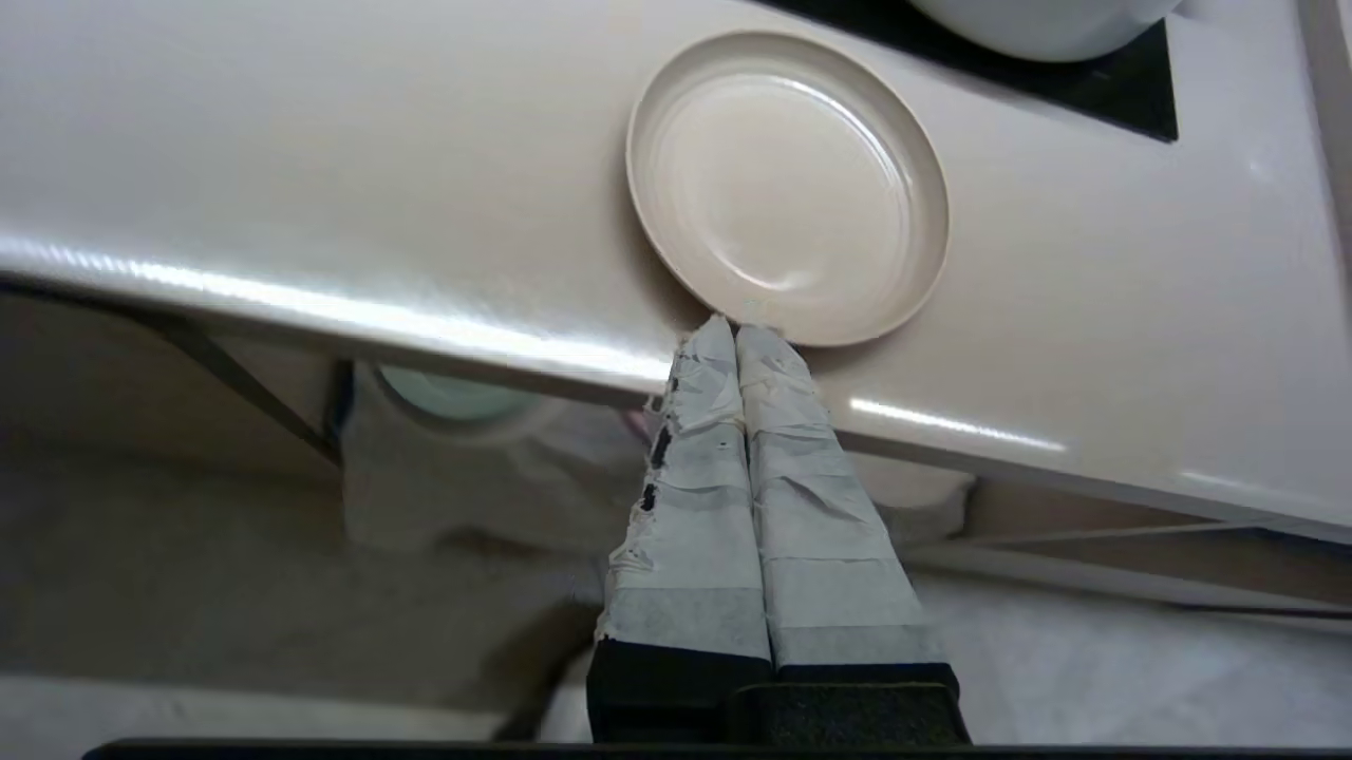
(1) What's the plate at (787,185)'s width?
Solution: Somewhere near 19.5 cm.
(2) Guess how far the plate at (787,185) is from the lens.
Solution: It's 40.8 cm away.
